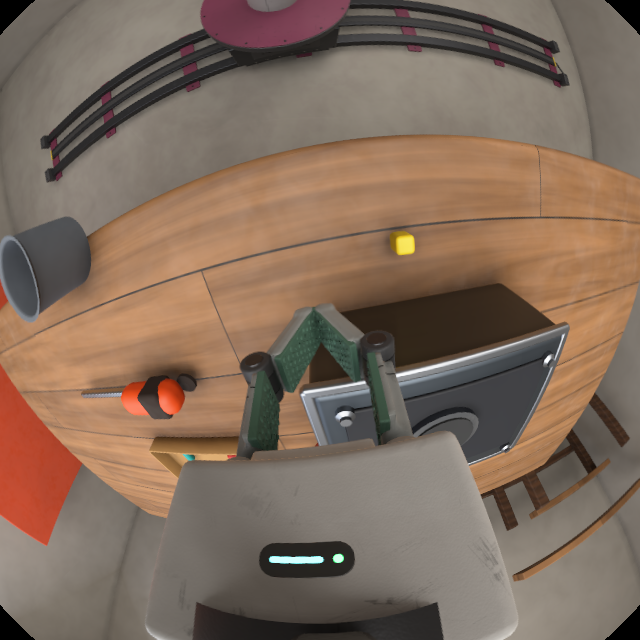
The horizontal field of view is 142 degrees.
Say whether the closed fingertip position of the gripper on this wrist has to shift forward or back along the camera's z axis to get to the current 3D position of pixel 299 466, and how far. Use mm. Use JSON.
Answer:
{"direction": "back", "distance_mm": 103}

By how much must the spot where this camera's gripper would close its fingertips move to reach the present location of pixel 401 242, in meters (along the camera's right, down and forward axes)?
(0.068, -0.068, 0.038)

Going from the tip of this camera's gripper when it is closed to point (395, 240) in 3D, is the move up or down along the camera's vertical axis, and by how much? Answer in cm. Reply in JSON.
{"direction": "up", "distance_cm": 7.0}

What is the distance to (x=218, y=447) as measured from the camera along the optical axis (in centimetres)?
33.6

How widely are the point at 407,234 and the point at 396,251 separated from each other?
17 mm

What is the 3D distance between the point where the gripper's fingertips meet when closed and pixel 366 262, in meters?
0.101

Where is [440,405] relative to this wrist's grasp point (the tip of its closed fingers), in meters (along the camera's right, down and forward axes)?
(0.090, 0.058, 0.010)

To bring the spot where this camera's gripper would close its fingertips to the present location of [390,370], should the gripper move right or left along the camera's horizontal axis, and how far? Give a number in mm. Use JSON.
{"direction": "right", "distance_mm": 32}

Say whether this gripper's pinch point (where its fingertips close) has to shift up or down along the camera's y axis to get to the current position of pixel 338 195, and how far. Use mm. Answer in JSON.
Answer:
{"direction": "up", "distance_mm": 109}

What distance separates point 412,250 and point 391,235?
2.3 cm

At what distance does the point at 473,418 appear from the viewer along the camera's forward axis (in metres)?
0.172

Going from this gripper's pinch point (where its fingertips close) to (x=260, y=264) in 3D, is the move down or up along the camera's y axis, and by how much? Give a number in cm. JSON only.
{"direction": "up", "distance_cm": 5.6}

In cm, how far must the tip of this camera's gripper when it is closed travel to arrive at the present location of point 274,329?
11.3

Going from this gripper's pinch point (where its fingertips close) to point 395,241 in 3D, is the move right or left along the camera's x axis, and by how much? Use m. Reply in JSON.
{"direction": "right", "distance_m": 0.063}

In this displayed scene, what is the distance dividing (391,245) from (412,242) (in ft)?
0.071

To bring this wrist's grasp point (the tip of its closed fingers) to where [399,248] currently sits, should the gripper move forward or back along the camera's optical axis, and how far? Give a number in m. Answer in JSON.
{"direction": "forward", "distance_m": 0.041}

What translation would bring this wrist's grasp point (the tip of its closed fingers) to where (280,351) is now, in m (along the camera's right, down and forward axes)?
(-0.018, 0.010, -0.035)

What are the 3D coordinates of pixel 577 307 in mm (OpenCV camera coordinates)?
(402, -20, 260)

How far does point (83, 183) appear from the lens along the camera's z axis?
757 millimetres

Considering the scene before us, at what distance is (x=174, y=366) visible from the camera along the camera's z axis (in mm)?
285
